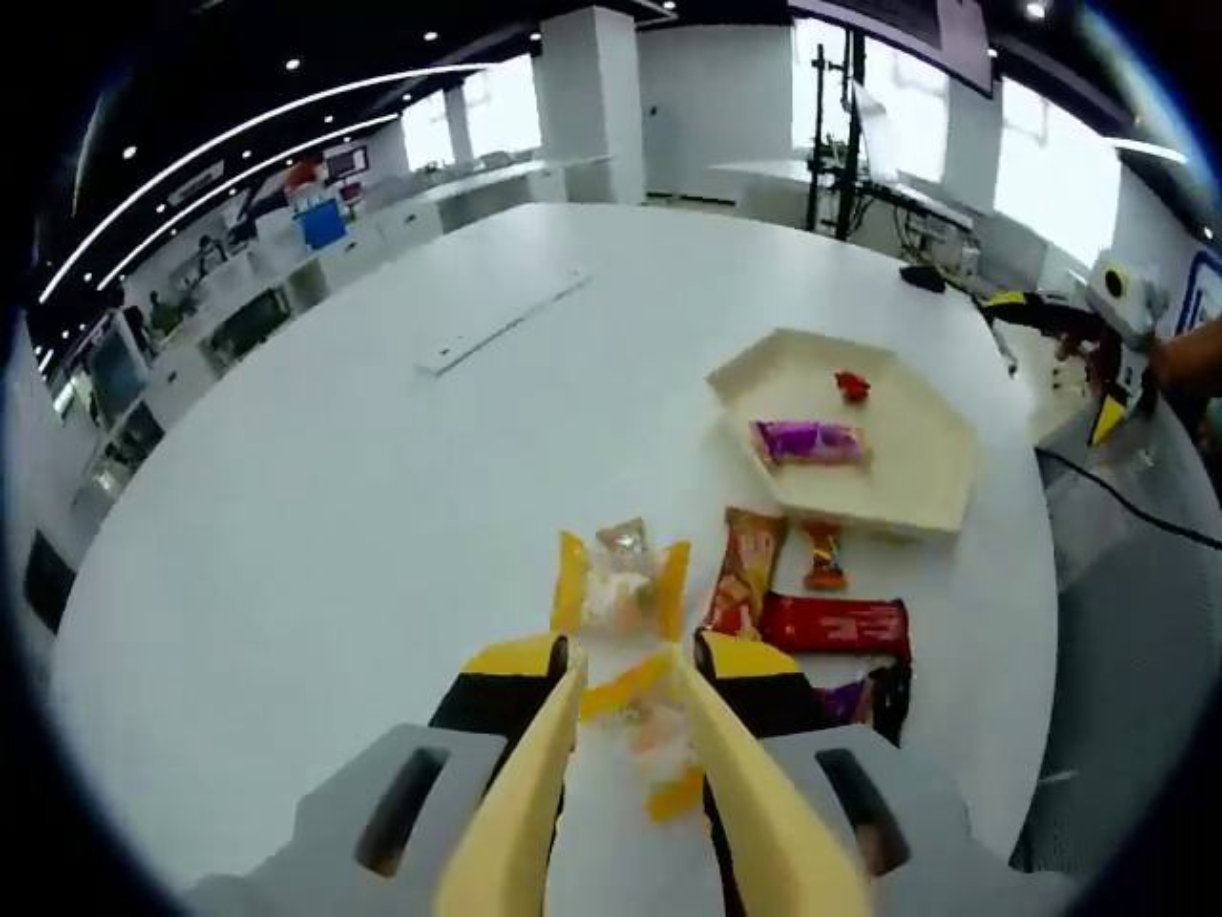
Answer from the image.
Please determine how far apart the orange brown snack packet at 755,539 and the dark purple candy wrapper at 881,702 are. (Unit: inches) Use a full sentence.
The 3D distance between the orange brown snack packet at 755,539 and the dark purple candy wrapper at 881,702 comes to 4.4in.
